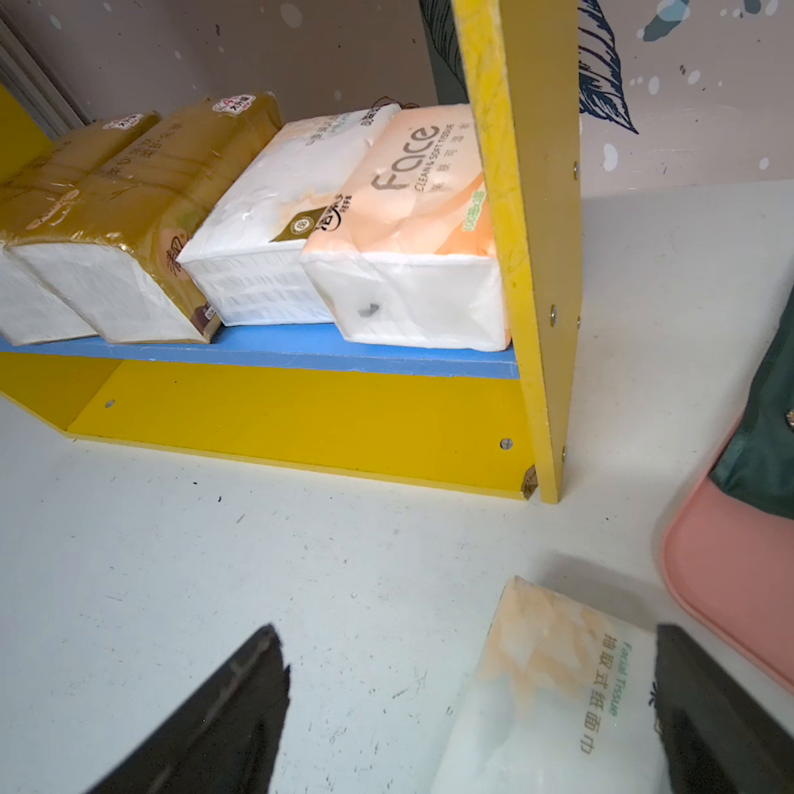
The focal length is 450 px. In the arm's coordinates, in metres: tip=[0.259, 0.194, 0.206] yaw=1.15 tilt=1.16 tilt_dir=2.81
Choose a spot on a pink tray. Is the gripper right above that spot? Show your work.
Pink tray: pixel (751, 569)
Spot straight below the gripper: (525, 719)
Error right in the image ≈ 0.133 m
Error up in the image ≈ 0.073 m
Image right, in the arm's axes = (cos(yaw), sin(yaw)) = (cos(1.15), sin(1.15)) = (0.408, 0.913)
Image up, in the arm's axes = (-sin(yaw), cos(yaw)) = (-0.913, 0.408)
Move = error right × image right + error up × image up = 0.133 × (0.408, 0.913) + 0.073 × (-0.913, 0.408) = (-0.012, 0.151) m
Target = tip + move = (0.259, 0.194) + (-0.012, 0.151) = (0.247, 0.345) m
Length of the move = √((-0.012)² + 0.151²) = 0.151 m
Lined up (within 0.02 m)? 0.151 ≥ 0.02, so no
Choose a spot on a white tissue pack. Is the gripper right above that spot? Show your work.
White tissue pack: pixel (239, 257)
Spot straight below the gripper: (525, 719)
Error right in the image ≈ -0.116 m
Error up in the image ≈ 0.164 m
Image right, in the arm's axes = (cos(yaw), sin(yaw)) = (cos(1.15), sin(1.15)) = (0.408, 0.913)
Image up, in the arm's axes = (-sin(yaw), cos(yaw)) = (-0.913, 0.408)
Move = error right × image right + error up × image up = -0.116 × (0.408, 0.913) + 0.164 × (-0.913, 0.408) = (-0.197, -0.039) m
Target = tip + move = (0.259, 0.194) + (-0.197, -0.039) = (0.062, 0.155) m
Length of the move = √((-0.197)² + (-0.039)²) = 0.201 m
Lined up (within 0.02 m)? 0.201 ≥ 0.02, so no
